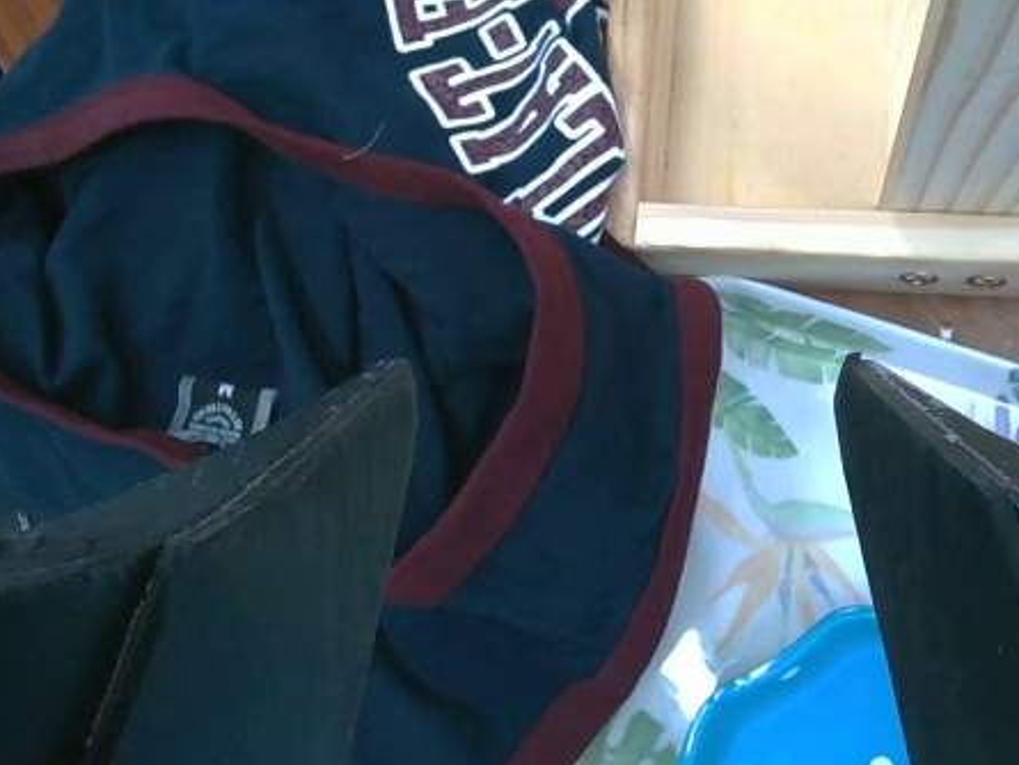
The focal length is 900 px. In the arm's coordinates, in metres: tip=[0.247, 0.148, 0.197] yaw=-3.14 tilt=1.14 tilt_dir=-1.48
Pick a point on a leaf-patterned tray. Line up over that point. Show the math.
Leaf-patterned tray: pixel (775, 560)
Spot straight below the gripper: (703, 433)
Gap right in the picture ~ 0.017 m
Gap up in the picture ~ -0.038 m
Picture right, in the arm's axes = (cos(yaw), sin(yaw)) = (cos(-3.14), sin(-3.14)) = (-1.000, -0.002)
Picture up, in the arm's axes = (-sin(yaw), cos(yaw)) = (0.002, -1.000)
Move = gap right * picture right + gap up * picture up = 0.017 * (-1.000, -0.002) + (-0.038) * (0.002, -1.000) = (-0.017, 0.038) m
New position = tip + move = (0.247, 0.148) + (-0.017, 0.038) = (0.230, 0.186) m
Length of the move = sqrt((-0.017)**2 + 0.038**2) = 0.042 m
Lined up to begin with (within 0.02 m)? 0.042 >= 0.02, so no
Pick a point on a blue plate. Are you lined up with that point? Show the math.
Blue plate: pixel (804, 731)
Spot straight below the gripper: (703, 433)
Gap right in the picture ~ 0.025 m
Gap up in the picture ~ -0.090 m
Picture right, in the arm's axes = (cos(yaw), sin(yaw)) = (cos(-3.14), sin(-3.14)) = (-1.000, -0.002)
Picture up, in the arm's axes = (-sin(yaw), cos(yaw)) = (0.002, -1.000)
Move = gap right * picture right + gap up * picture up = 0.025 * (-1.000, -0.002) + (-0.090) * (0.002, -1.000) = (-0.025, 0.090) m
New position = tip + move = (0.247, 0.148) + (-0.025, 0.090) = (0.222, 0.238) m
Length of the move = sqrt((-0.025)**2 + 0.090**2) = 0.093 m
Lined up (within 0.02 m)? 0.093 >= 0.02, so no
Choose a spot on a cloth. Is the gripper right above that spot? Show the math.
Cloth: pixel (301, 147)
Spot straight below the gripper: (703, 433)
Gap right in the picture ~ -0.122 m
Gap up in the picture ~ 0.089 m
Picture right, in the arm's axes = (cos(yaw), sin(yaw)) = (cos(-3.14), sin(-3.14)) = (-1.000, -0.002)
Picture up, in the arm's axes = (-sin(yaw), cos(yaw)) = (0.002, -1.000)
Move = gap right * picture right + gap up * picture up = -0.122 * (-1.000, -0.002) + 0.089 * (0.002, -1.000) = (0.122, -0.089) m
New position = tip + move = (0.247, 0.148) + (0.122, -0.089) = (0.369, 0.059) m
Length of the move = sqrt(0.122**2 + (-0.089)**2) = 0.151 m
Lined up (within 0.02 m)? 0.151 >= 0.02, so no
